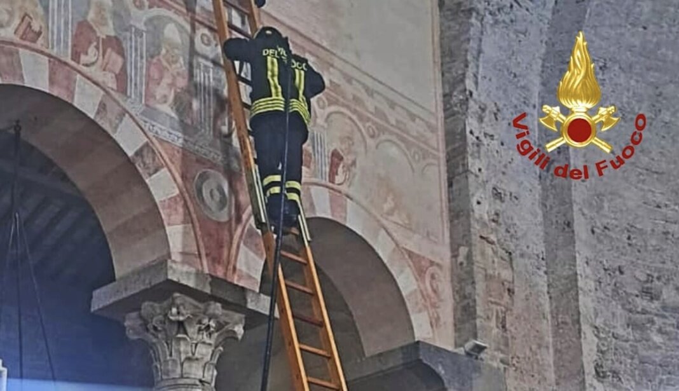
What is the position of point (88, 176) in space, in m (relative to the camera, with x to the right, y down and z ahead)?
(-1.43, -0.11, 6.82)

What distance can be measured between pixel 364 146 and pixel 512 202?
70.6 inches

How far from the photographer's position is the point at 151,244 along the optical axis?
675cm

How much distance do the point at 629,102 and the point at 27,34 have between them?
6531 millimetres

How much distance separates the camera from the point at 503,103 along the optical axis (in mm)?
10047

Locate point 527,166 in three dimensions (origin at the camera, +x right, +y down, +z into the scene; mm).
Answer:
(1601, -249, 10180)

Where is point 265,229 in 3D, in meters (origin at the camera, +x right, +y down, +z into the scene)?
(-0.42, 0.19, 6.70)

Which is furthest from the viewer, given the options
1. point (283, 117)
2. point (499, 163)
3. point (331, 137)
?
point (499, 163)

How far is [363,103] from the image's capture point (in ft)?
28.5

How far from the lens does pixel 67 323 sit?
11.0 m

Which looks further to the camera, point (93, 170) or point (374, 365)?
point (374, 365)

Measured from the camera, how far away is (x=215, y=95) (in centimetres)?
733

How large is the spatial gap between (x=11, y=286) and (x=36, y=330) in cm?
46

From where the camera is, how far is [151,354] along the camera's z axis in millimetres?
6578

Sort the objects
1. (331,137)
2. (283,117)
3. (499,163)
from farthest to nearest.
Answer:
(499,163) → (331,137) → (283,117)

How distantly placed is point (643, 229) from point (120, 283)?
575 centimetres

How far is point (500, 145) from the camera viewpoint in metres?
9.88

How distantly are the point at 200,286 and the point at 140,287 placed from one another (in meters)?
0.33

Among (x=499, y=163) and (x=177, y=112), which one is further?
(x=499, y=163)

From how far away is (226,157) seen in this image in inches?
284

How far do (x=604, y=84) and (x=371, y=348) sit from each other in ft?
13.0

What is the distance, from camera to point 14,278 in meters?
10.6

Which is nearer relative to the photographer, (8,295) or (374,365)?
(374,365)
